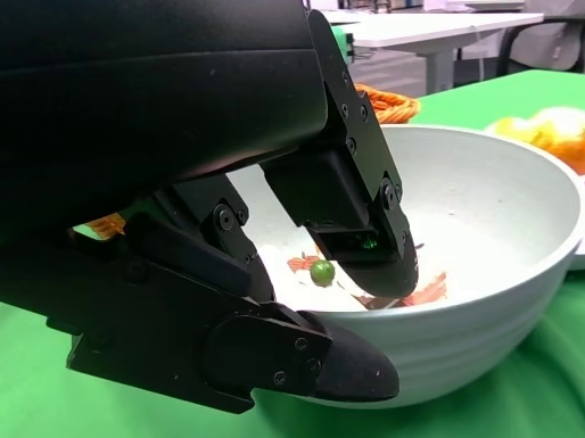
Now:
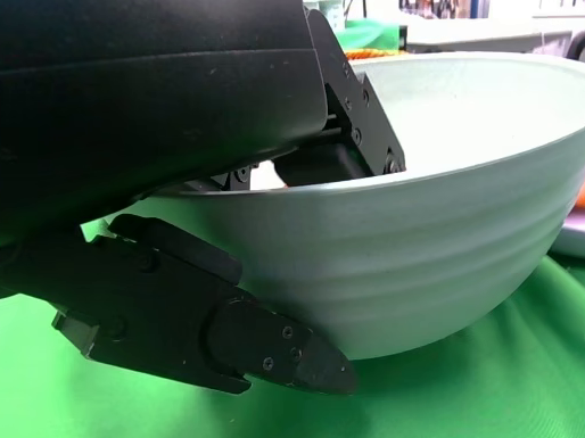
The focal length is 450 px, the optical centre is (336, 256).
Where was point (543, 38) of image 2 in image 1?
[478, 34]
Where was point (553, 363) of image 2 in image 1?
[509, 362]
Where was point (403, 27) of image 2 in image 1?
[349, 35]
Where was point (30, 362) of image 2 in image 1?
[89, 405]
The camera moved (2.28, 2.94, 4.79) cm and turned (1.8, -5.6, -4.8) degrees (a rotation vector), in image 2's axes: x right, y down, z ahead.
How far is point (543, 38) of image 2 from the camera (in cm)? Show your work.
Same point in image 1: (478, 34)
Lens distortion: small
With the camera's turn undone = (478, 34) rotated by (-1.8, 5.6, 4.8) degrees = (544, 58)
Disparity in y = 58 − 38 = 20 px
Pixels from centre = 58 − 256 = -198 px
Depth = (focal length × move down − pixels from centre × move ahead) / disparity = (450 × 2.94 − (-198) × 4.79) / 20 = (1323 − (-948.42)) / 20 = 2271.42 / 20 = 113.6 cm
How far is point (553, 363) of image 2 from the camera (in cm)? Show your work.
Same point in image 1: (509, 362)
Lens distortion: small
With the camera's turn undone = (509, 362) rotated by (-1.8, 5.6, 4.8) degrees = (553, 399)
Disparity in y = 399 − 363 = 36 px
Pixels from centre = 399 − 256 = 143 px
Depth = (focal length × move down − pixels from centre × move ahead) / disparity = (450 × 2.94 − 143 × 4.79) / 36 = (1323 − 684.97) / 36 = 638.03 / 36 = 17.7 cm
